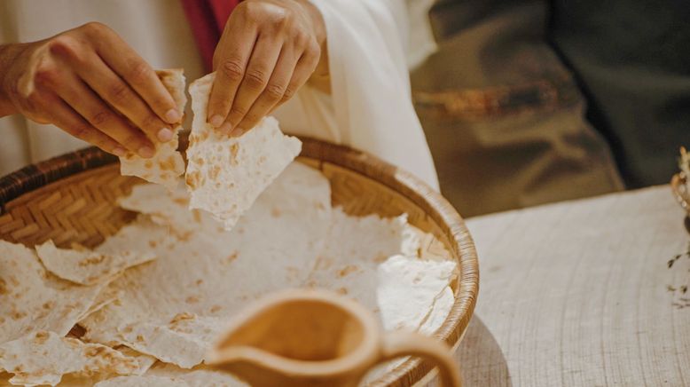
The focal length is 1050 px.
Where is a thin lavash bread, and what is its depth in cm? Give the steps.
Location: (231, 160)
Opposite edges: (214, 73), (242, 213)
Apparent size = √((242 − 214)² + (213 − 73)²) = 143 px
Real size ≈ 11.5 cm
Depth = focal length × real size / apparent size = 1050 × 11.5 / 143 = 84.4 cm
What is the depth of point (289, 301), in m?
0.559
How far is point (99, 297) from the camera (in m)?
0.860
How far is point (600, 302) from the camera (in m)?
0.878
